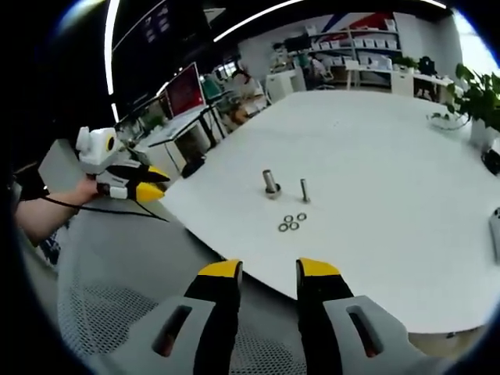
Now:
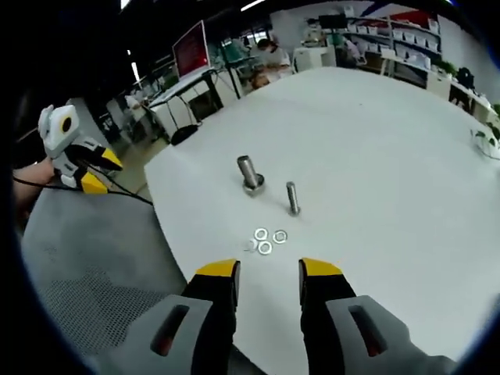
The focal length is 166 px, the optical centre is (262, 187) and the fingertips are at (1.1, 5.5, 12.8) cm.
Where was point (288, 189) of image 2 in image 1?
[302, 184]
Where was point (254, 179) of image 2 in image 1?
[274, 186]
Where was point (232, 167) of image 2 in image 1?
[250, 184]
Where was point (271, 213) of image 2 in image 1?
[289, 207]
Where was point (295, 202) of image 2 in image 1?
[307, 194]
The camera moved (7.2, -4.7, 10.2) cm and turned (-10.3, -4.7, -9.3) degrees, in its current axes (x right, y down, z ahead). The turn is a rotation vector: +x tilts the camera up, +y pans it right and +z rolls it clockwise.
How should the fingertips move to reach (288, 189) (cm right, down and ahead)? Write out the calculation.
Match in image 1: (302, 184)
Lens distortion: small
Corrected for the turn = (302, 184) rotated by (10.3, 4.7, 9.3) degrees = (320, 161)
Shift in x = 320 - 288 = 32 px
Pixels from centre = 320 - 262 = 58 px
Depth = (focal length * move right - pixels from centre * move ahead) / shift = (166 * 7.2 - 58 * 10.2) / 32 = (1195.2 - 591.6) / 32 = 603.6 / 32 = 18.9 cm
Right of the camera = (x - centre x) * depth / focal length = (288 - 262) * 18.9 / 166 = 3.0 cm
Down from the camera = (y - centre y) * depth / focal length = (189 - 187) * 18.9 / 166 = 0.2 cm
From the fingertips = (right, down, depth) - fingertips = (3.0, 0.2, 18.9) - (1.1, 5.5, 12.8) = (1.9, -5.3, 6.1) cm
Between the fingers? no
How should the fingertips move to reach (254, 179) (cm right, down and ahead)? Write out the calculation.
Match in image 1: (274, 186)
Lens distortion: small
Corrected for the turn = (274, 186) rotated by (10.3, 4.7, 9.3) degrees = (291, 159)
Shift in x = 291 - 254 = 37 px
Pixels from centre = 291 - 262 = 29 px
Depth = (focal length * move right - pixels from centre * move ahead) / shift = (166 * 7.2 - 29 * 10.2) / 37 = (1195.2 - 295.8) / 37 = 899.4 / 37 = 24.3 cm
Right of the camera = (x - centre x) * depth / focal length = (254 - 262) * 24.3 / 166 = -1.2 cm
Down from the camera = (y - centre y) * depth / focal length = (179 - 187) * 24.3 / 166 = -1.2 cm
From the fingertips = (right, down, depth) - fingertips = (-1.2, -1.2, 24.3) - (1.1, 5.5, 12.8) = (-2.3, -6.7, 11.5) cm
Between the fingers? no
